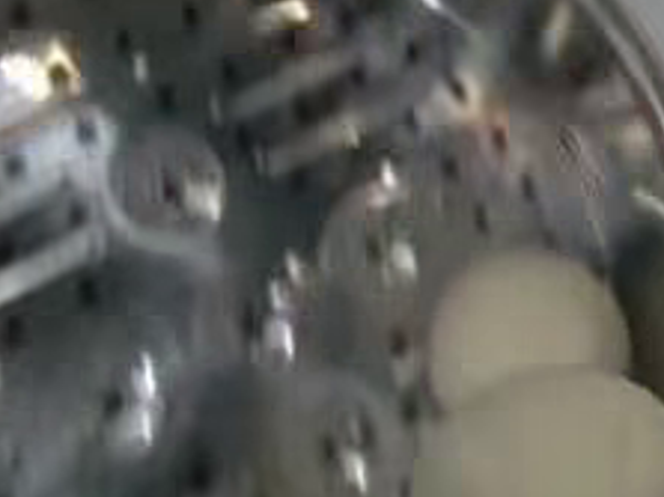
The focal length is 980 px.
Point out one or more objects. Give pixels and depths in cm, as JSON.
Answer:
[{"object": "tray bun", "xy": [516, 325], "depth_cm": 32.1}]

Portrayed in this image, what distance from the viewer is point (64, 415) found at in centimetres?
33.0

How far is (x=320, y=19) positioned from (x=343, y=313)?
0.11 m

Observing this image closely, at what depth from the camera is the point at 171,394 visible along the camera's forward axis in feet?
1.11

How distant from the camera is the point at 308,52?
0.38m

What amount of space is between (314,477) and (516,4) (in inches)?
7.17

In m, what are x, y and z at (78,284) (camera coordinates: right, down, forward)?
(-0.080, 0.012, 0.342)

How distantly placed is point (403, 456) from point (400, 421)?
1.3 cm

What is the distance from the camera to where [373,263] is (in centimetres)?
36.2

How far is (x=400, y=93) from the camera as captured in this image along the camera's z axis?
380mm

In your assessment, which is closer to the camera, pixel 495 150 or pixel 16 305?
pixel 16 305

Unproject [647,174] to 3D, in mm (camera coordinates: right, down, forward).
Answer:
(114, -27, 345)

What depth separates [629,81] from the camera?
0.34 meters

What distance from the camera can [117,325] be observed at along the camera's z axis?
0.34 meters

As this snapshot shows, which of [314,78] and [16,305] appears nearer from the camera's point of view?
[16,305]

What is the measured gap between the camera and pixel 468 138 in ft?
1.24

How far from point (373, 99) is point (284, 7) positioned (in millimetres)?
47
